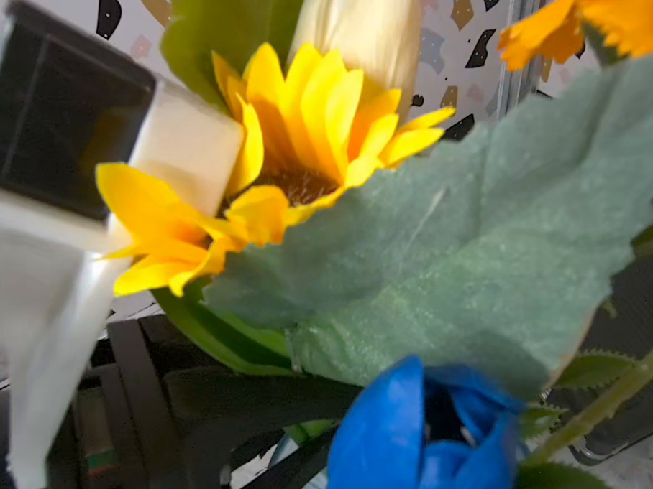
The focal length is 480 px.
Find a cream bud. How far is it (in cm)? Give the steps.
Position in the image: (365, 10)
Endpoints: (301, 8), (419, 44)
Size in pixels = sqrt((419 - 301)**2 + (44 - 8)**2) = 123 px
Actual size ~ 2.8 cm
Depth = focal length * actual size / size in pixels = 480 * 2.8 / 123 = 10.9 cm
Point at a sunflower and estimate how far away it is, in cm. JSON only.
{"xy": [318, 129], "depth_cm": 10.7}
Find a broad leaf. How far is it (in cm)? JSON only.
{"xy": [467, 240], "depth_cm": 8.7}
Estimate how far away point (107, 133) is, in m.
0.09
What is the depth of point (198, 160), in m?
0.10
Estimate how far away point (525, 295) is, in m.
0.09
